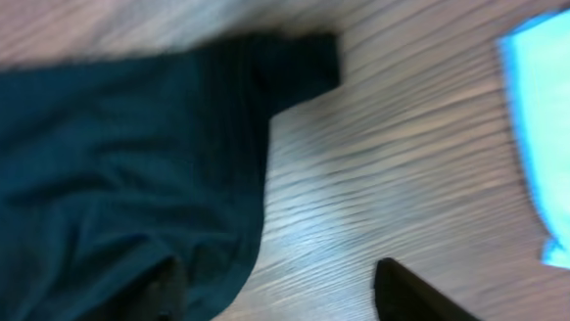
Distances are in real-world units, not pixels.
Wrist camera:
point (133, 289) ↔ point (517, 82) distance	207mm
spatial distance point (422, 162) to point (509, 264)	118mm
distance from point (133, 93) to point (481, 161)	214mm
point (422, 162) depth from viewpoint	200mm
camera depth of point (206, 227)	219mm
